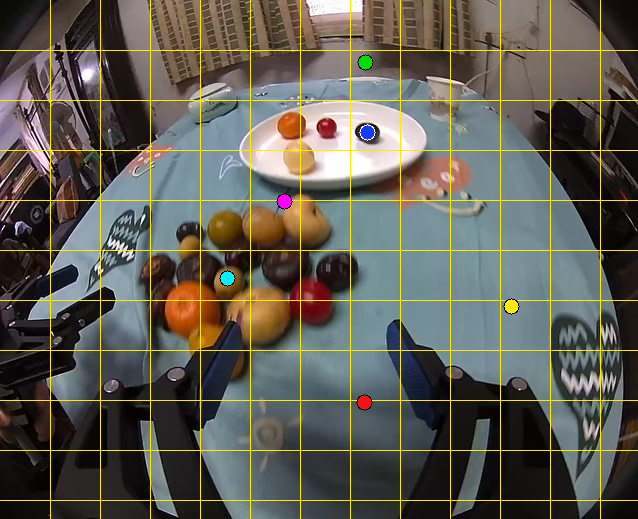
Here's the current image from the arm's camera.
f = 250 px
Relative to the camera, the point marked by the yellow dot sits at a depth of fifteen centimetres.
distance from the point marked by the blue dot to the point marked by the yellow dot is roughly twenty-eight centimetres
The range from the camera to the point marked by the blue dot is thirty centimetres.
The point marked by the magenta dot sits twenty-six centimetres from the camera.
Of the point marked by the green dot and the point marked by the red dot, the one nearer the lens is the point marked by the red dot.
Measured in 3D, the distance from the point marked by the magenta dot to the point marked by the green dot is one hundred five centimetres.
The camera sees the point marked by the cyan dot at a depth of nineteen centimetres.
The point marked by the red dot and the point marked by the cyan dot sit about fourteen centimetres from each other.
